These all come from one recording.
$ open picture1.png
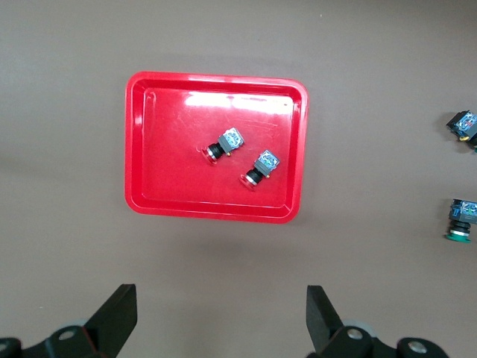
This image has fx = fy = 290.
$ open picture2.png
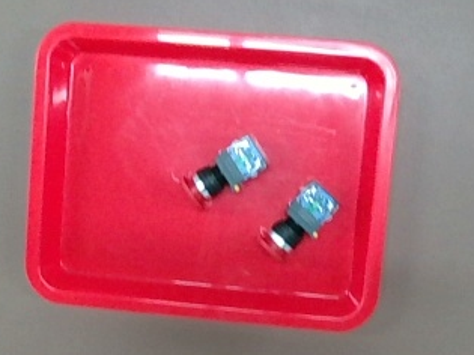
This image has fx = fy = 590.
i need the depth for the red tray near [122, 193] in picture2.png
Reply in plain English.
The estimated depth of the red tray near [122, 193] in picture2.png from the camera is 56.7 centimeters.
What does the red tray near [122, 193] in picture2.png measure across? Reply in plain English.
The true width of the red tray near [122, 193] in picture2.png is 33.3 centimeters.
